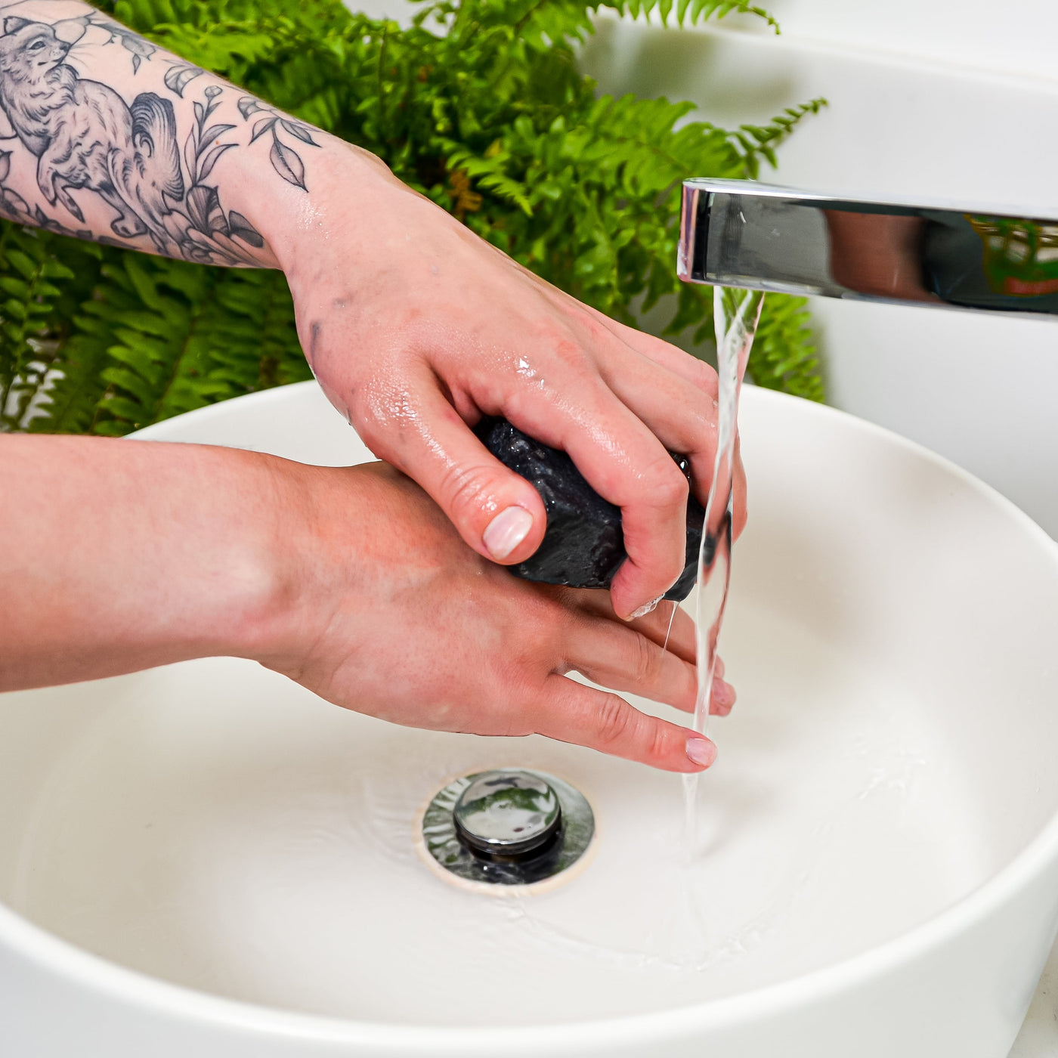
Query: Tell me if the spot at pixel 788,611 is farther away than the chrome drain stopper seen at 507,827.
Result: Yep.
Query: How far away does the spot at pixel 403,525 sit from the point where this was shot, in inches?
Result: Roughly 20.6 inches.
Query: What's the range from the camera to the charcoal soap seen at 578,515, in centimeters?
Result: Roughly 50.9 centimeters.
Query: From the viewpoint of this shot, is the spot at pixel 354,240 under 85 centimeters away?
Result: Yep.
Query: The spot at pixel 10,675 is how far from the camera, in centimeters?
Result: Roughly 45.1 centimeters.
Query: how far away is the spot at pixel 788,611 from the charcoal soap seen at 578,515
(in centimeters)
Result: Roughly 18.7 centimeters.
